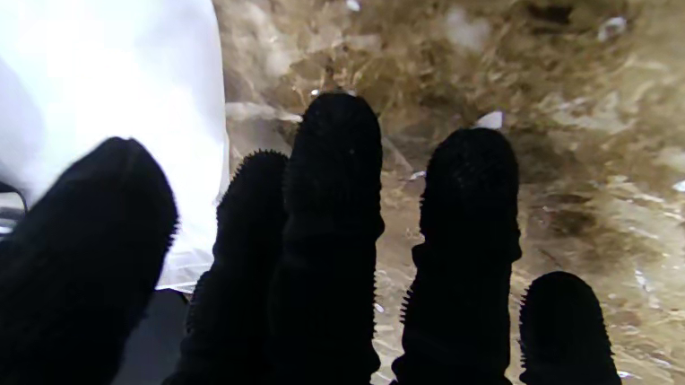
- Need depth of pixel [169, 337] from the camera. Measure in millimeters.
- Approx. 296 millimeters
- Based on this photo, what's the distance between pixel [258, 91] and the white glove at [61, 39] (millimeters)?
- Approx. 66 millimeters
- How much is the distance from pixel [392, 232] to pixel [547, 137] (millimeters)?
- Approx. 58 millimeters
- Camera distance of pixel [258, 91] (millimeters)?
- Approx. 127 millimeters
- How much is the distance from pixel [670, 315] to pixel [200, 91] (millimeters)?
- Approx. 132 millimeters
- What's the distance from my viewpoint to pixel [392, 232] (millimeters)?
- Approx. 151 millimeters
